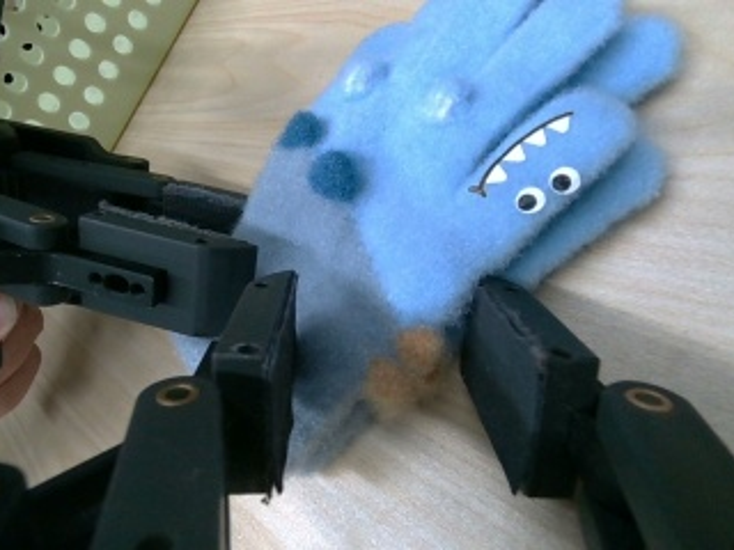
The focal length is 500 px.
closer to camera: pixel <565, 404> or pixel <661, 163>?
pixel <565, 404>
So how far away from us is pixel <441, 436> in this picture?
11.1 centimeters
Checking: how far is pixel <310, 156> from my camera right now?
12.9 centimeters
